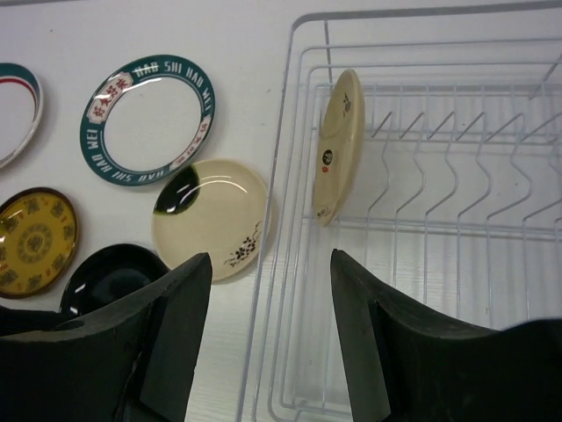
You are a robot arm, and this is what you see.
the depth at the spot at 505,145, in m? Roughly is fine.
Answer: 0.39 meters
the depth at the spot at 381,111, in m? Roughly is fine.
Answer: 0.43 meters
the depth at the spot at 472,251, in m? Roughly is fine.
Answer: 0.36 meters
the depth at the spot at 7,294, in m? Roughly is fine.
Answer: 0.44 meters
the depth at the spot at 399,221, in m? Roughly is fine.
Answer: 0.38 meters
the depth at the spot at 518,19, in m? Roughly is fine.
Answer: 0.43 meters
